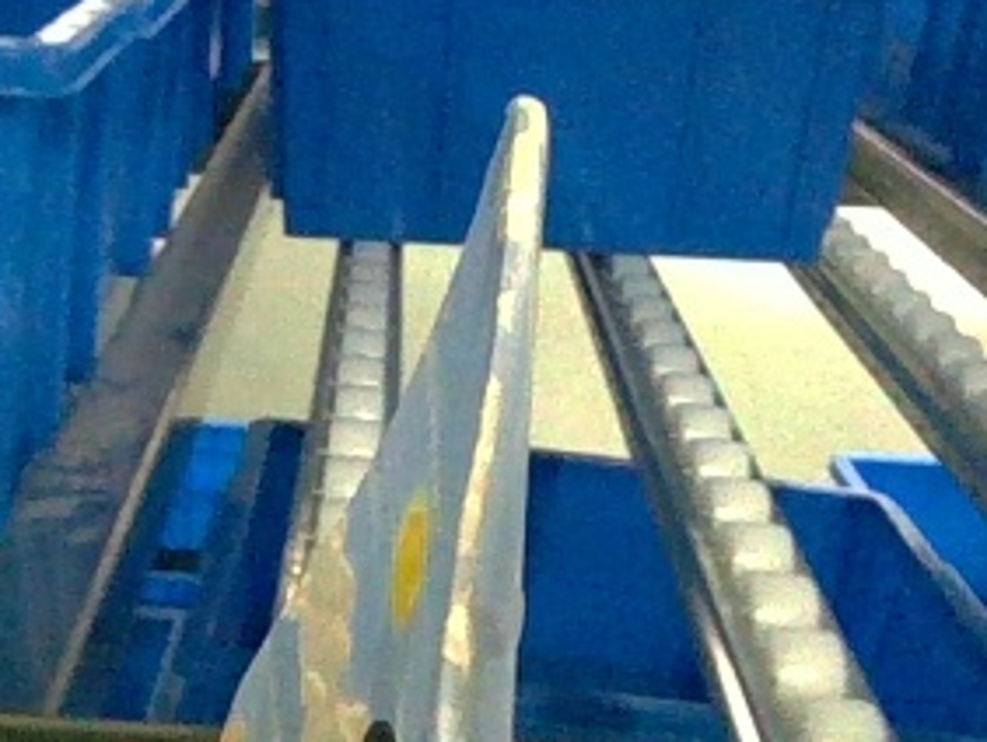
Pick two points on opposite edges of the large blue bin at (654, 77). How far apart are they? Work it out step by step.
Actual span ≈ 31.5 cm
Edge pixels: (279, 57), (859, 88)
Span in the image = sqrt((859 - 279)^2 + (88 - 57)^2) = 581 px
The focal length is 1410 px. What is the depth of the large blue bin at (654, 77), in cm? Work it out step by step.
Depth = focal length * actual span / span in the image = 1410 * 31.5 / 581 = 76.4 cm
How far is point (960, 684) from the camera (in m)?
0.88
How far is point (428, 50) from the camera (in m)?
0.75
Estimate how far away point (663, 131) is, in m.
0.77
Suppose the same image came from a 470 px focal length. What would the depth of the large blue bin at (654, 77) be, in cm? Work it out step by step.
Depth = focal length * actual span / span in the image = 470 * 31.5 / 581 = 25.5 cm
